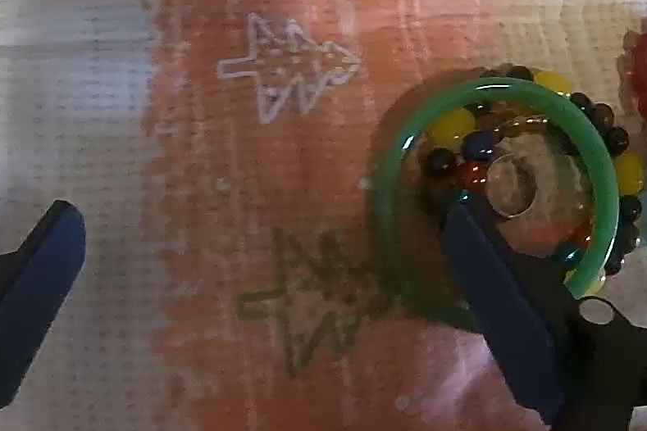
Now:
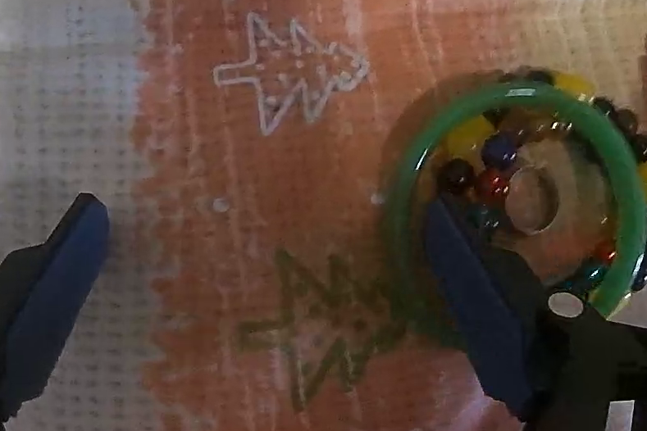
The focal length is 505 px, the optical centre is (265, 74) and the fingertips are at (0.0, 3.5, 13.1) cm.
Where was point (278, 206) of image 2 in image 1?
[276, 188]
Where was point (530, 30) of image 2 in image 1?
[511, 31]
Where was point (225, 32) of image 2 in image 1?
[228, 30]
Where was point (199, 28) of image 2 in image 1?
[205, 26]
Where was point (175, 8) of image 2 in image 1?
[183, 8]
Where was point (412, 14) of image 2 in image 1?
[400, 15]
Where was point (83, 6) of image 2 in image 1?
[97, 5]
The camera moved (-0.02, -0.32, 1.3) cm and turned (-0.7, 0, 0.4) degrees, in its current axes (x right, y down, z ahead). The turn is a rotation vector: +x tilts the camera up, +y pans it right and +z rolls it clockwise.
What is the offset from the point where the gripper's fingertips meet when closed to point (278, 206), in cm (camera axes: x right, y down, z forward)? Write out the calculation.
In image 1: (276, 188)
Lens distortion: small
Without the rotation = (276, 188) rotated by (0.7, 0, -0.4) degrees = (277, 181)
Disparity in y = 181 − 206 = -25 px
Pixels from centre = 181 − 74 = 107 px
Depth = (focal length × move down − pixels from centre × move ahead) / disparity = (505 × (-0.32) − 107 × 1.3) / (-25) = (-161.6 − 139.1) / (-25) = -300.7 / (-25) = 12.0 cm
Right of the camera = (x − centre x) × depth / focal length = (278 − 265) × 12.0 / 505 = 0.3 cm
Down from the camera = (y − centre y) × depth / focal length = (206 − 74) × 12.0 / 505 = 3.1 cm
From the fingertips = (right, down, depth) − fingertips = (0.3, 3.1, 12.0) − (0.0, 3.5, 13.1) = (0.3, -0.4, -1.1) cm
Between the fingers? yes
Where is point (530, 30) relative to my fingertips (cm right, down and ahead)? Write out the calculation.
In image 1: (511, 31)
Lens distortion: too large to triangulate
Depth by eye ≈ 14.0 cm
Right of the camera ≈ 8.2 cm
Down from the camera ≈ -1.3 cm
From the fingertips = (right, down, depth) − fingertips = (8.2, -1.3, 14.0) − (0.0, 3.5, 13.1) = (8.2, -4.8, 0.9) cm
Between the fingers? no
